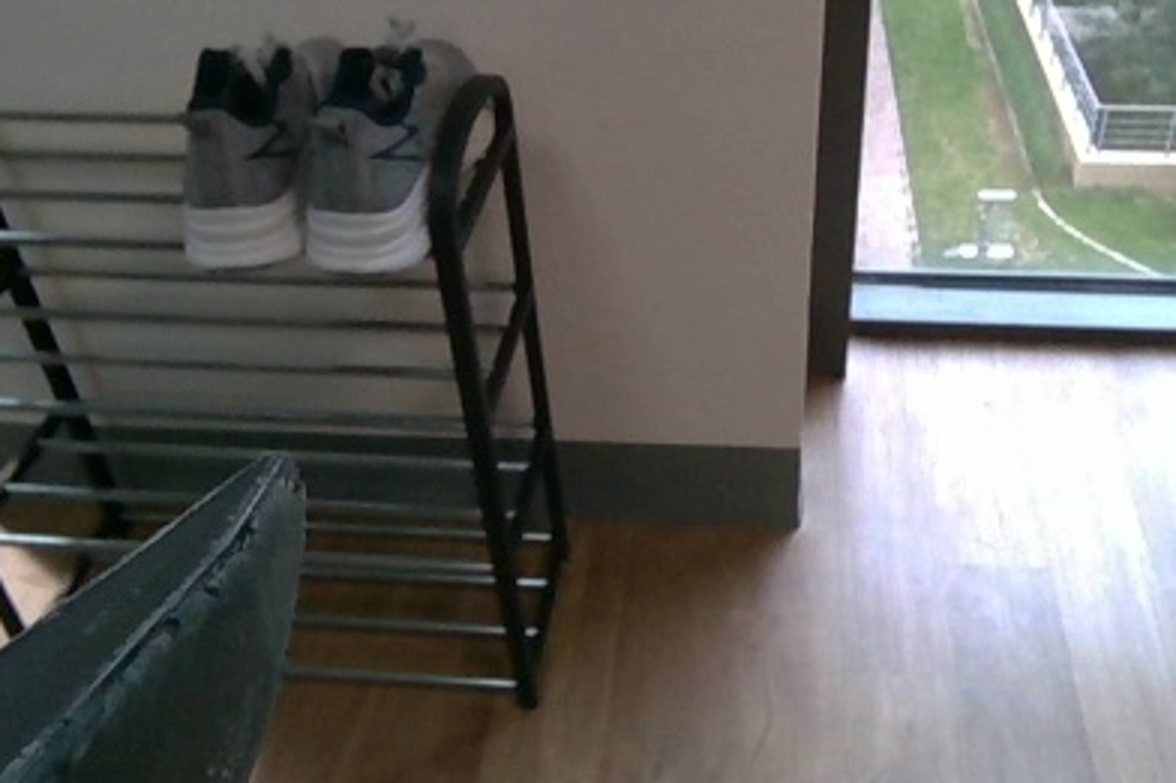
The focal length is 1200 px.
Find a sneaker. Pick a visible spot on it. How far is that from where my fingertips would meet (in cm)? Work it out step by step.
Where the fingertips would meet: pixel (796, 498), depth ≈ 10.0 cm
Sneaker: pixel (379, 124), depth ≈ 74.1 cm
Ahead = object depth - fingertip depth = 74.1 - 10.0 = 64.1 cm
Right of the fingertips ≈ -20.8 cm
Down from the fingertips ≈ -8.8 cm
Straight-line distance = √(ahead² + right² + down²) = √(64.1² + (-20.8)² + (-8.8)²) = 68.0 cm
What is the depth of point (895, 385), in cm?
135.1
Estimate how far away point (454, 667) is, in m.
1.035
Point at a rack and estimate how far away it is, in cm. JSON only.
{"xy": [73, 379], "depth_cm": 100.0}
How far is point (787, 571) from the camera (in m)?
1.130
